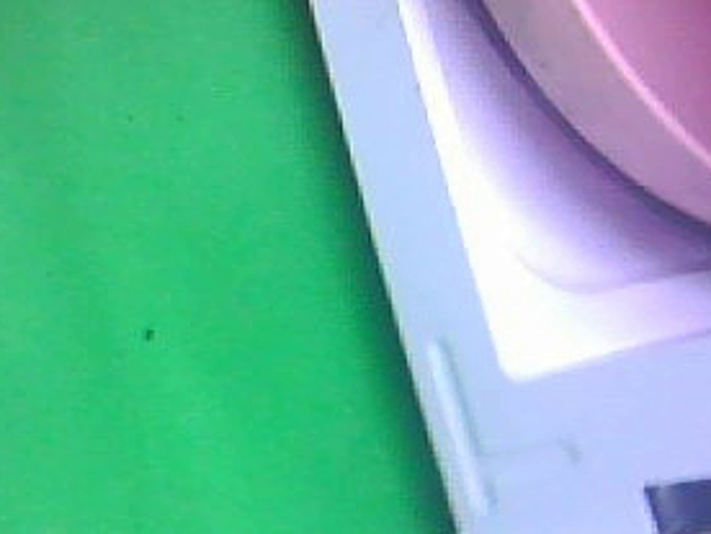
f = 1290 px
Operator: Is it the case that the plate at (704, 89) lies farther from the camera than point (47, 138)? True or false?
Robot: true
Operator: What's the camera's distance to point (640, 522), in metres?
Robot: 0.230 metres
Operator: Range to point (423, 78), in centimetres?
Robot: 28.0 centimetres
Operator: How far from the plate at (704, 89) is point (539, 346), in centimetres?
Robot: 8.7 centimetres
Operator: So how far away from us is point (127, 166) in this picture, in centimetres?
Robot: 28.7 centimetres
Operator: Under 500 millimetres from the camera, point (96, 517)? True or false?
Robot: true
